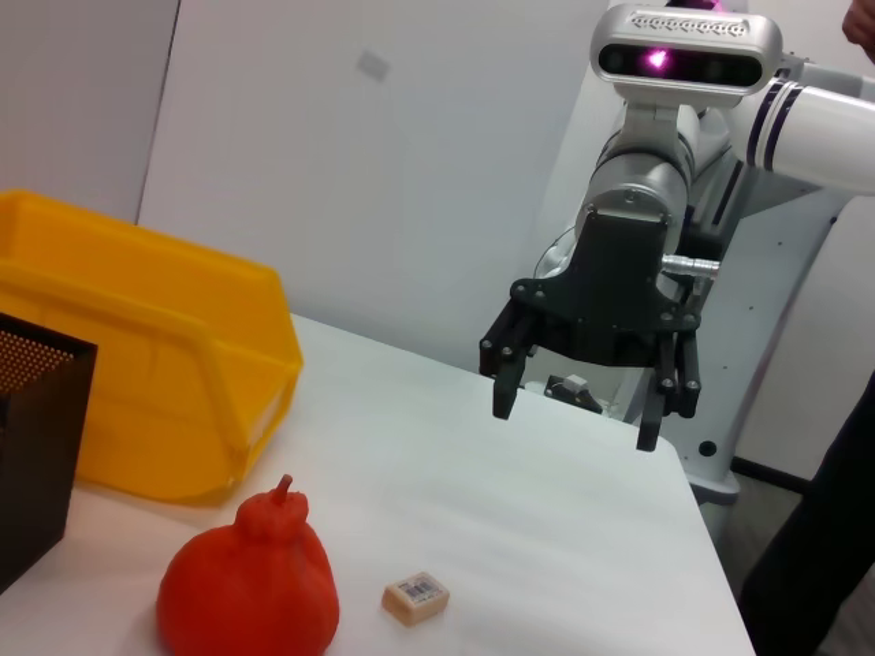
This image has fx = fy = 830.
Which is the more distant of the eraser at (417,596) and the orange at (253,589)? the eraser
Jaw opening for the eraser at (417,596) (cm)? 3.4 cm
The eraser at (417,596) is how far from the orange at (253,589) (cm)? 12.1 cm
